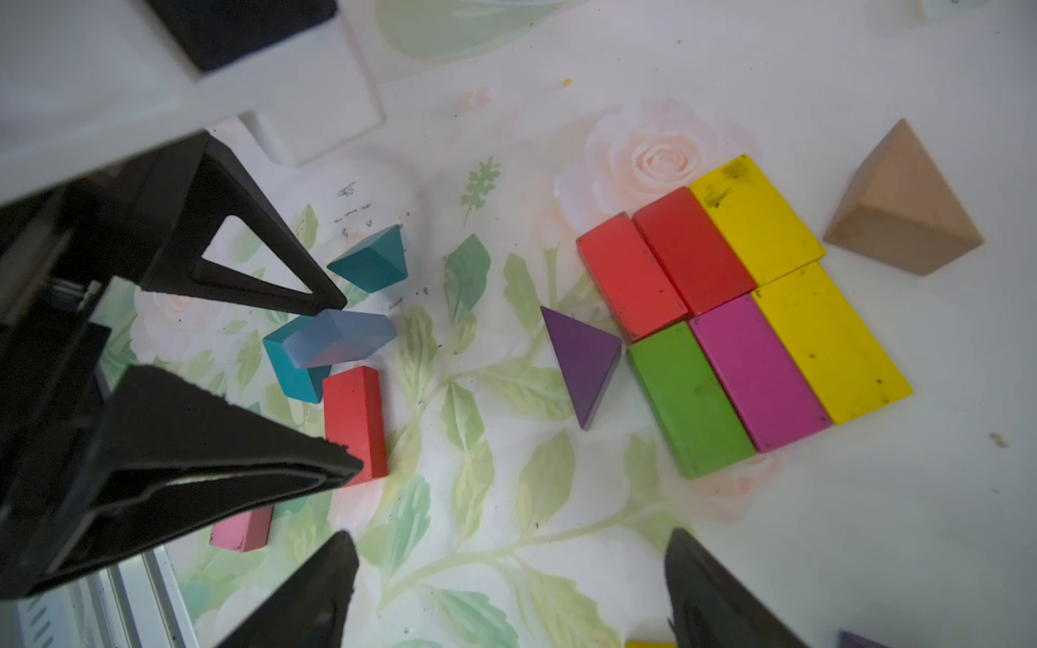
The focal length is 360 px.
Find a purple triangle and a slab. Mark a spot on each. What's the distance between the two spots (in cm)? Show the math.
Purple triangle: pixel (588, 349), depth ≈ 16.4 cm
Slab: pixel (772, 397), depth ≈ 15.3 cm
Gap across the image ≈ 7.7 cm
Depth gap = 16.4 − 15.3 = 1.1 cm
Straight-line distance = √(gap across the image² + depth gap²) = √(7.7² + 1.1²) = 7.8 cm
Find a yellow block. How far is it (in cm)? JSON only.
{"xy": [851, 374], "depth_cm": 14.7}
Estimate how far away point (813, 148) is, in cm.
18.5
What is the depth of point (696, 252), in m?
0.17
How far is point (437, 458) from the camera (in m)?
0.20
